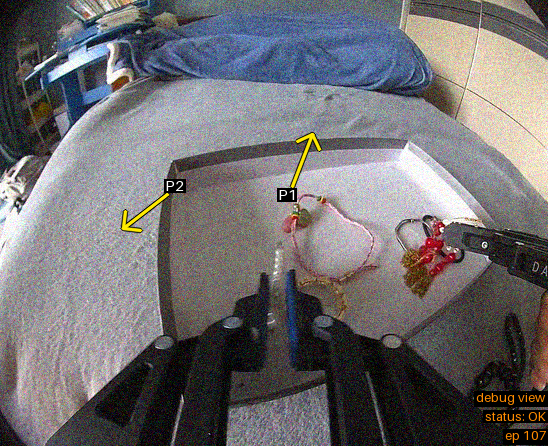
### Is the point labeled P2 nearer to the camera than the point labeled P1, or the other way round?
the point labeled P2

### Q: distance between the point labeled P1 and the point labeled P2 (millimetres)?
285 mm

